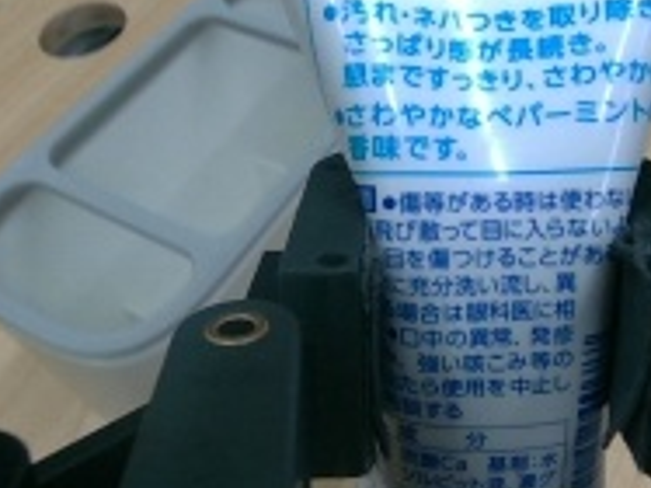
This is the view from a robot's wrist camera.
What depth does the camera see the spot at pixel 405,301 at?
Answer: Estimated at 9.0 centimetres.
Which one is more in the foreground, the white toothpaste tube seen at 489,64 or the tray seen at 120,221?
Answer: Closer: the white toothpaste tube
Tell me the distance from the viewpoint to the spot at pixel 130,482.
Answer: Around 5.9 centimetres.
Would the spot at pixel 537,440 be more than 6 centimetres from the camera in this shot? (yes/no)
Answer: yes
